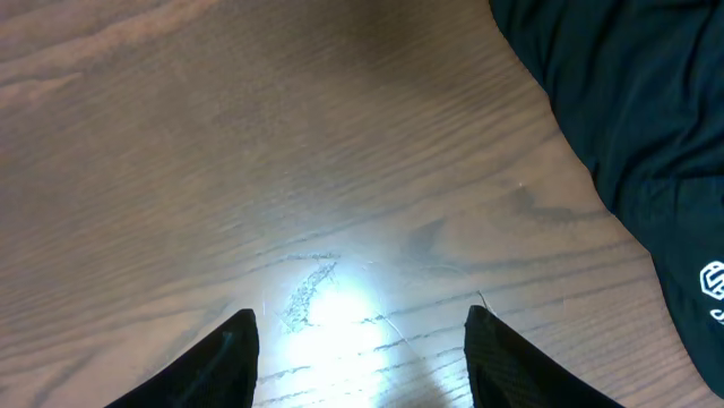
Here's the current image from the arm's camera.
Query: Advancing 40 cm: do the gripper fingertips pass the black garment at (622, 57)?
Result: yep
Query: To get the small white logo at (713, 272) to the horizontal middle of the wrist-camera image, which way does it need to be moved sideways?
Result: left
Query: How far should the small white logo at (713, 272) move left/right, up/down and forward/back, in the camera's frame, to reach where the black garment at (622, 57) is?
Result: left: 6.2 cm / up: 13.1 cm / back: 0.8 cm
